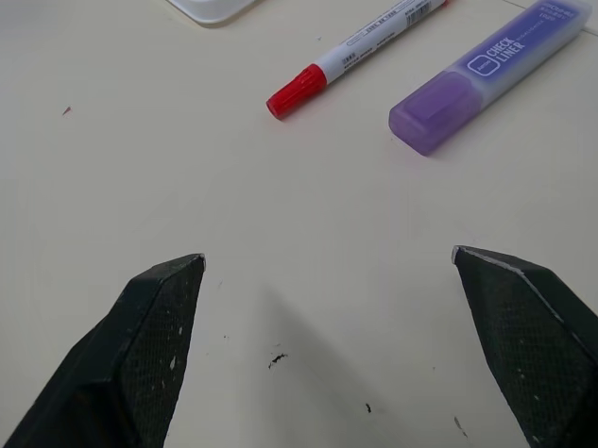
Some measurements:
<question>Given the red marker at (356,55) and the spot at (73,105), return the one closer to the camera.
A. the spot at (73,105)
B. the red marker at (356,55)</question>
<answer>B.</answer>
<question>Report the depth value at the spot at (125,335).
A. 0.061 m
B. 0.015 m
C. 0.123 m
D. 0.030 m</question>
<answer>A.</answer>
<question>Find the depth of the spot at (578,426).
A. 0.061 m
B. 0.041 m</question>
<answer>A.</answer>
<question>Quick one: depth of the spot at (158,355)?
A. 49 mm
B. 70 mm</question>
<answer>B.</answer>
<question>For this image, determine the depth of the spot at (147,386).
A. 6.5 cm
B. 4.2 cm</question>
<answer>A.</answer>
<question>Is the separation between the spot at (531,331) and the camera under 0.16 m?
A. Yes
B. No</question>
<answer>A.</answer>
